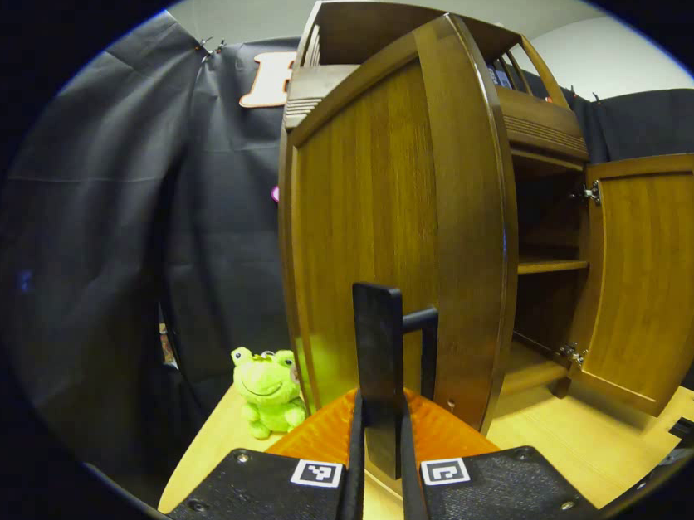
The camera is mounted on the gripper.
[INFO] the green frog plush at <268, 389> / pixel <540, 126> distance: 70 centimeters.
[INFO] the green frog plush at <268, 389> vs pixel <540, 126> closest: Pixel <540, 126>.
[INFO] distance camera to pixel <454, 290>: 11 centimeters.
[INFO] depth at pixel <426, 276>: 13 centimeters.
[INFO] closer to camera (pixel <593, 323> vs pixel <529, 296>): Pixel <593, 323>.
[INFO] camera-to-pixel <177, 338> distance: 57 centimeters.
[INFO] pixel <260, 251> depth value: 67 centimeters.
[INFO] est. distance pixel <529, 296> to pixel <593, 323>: 23 centimeters.
